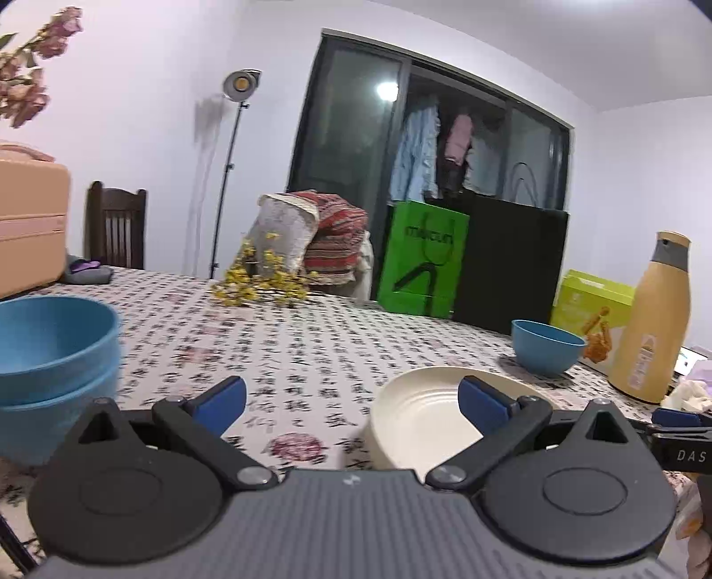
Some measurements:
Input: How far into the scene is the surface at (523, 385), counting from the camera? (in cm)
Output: 32 cm
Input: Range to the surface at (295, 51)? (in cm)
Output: 185 cm
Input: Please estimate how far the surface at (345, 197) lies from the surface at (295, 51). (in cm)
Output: 117 cm
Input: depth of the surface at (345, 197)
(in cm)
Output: 230 cm
